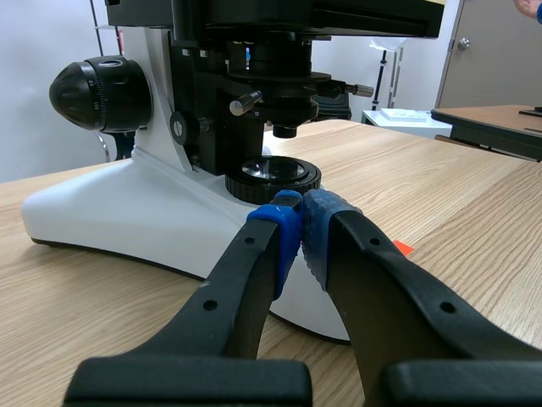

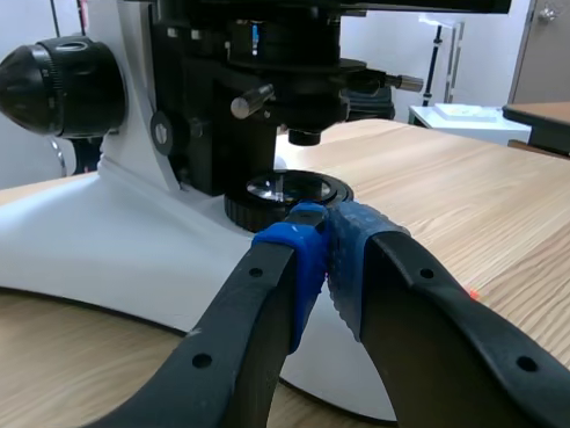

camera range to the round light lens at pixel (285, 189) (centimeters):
22.4
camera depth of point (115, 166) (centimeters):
29.3
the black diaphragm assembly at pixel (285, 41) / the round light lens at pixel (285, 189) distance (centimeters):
7.2
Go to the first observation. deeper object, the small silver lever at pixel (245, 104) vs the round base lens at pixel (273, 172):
round base lens
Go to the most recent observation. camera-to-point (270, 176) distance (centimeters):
23.9
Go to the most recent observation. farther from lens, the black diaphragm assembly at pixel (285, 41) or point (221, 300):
black diaphragm assembly at pixel (285, 41)
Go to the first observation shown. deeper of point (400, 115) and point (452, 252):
point (400, 115)
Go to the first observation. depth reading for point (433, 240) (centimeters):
31.6
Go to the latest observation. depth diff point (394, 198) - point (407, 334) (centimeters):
36.7
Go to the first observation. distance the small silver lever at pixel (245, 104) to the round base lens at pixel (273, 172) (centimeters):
6.7
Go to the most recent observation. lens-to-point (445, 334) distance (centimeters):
7.7
